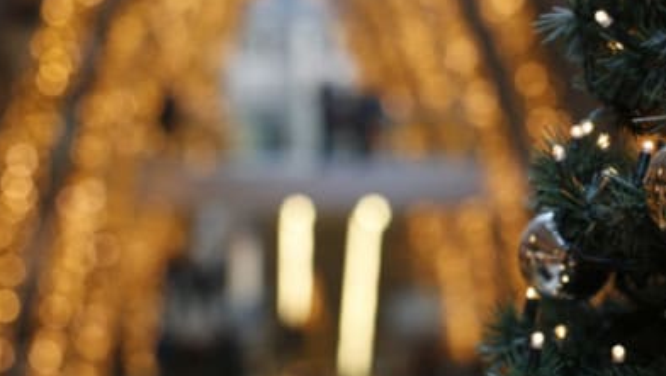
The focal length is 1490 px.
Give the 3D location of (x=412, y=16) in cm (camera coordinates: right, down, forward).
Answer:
(87, -190, 1643)

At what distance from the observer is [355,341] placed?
18.4 m

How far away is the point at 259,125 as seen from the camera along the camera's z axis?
1794 centimetres

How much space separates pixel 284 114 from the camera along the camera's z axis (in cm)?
1830

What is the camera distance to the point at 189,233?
20106 millimetres

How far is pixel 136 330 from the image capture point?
45.8ft

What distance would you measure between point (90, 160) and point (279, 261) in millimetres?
11693

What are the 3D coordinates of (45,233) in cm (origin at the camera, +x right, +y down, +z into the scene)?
(-167, 27, 876)

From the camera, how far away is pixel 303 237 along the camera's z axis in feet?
71.0

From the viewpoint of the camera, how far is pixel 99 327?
36.1ft

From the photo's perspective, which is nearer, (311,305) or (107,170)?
(107,170)

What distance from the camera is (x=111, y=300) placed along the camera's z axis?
1191cm

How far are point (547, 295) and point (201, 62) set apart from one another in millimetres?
16159

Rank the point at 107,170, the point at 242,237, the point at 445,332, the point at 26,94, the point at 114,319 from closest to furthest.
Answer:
the point at 26,94, the point at 107,170, the point at 114,319, the point at 445,332, the point at 242,237

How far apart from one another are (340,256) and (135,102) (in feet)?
36.8

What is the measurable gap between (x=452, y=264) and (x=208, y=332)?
340 centimetres

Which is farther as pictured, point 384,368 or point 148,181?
point 384,368

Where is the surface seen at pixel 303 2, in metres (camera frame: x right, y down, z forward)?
(-0.50, -3.15, 25.47)

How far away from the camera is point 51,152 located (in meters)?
8.31

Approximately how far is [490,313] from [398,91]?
1699 cm

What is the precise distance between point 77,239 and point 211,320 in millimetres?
4707

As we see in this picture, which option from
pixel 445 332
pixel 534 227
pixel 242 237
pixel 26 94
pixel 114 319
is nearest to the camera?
pixel 534 227

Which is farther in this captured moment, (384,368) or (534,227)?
(384,368)
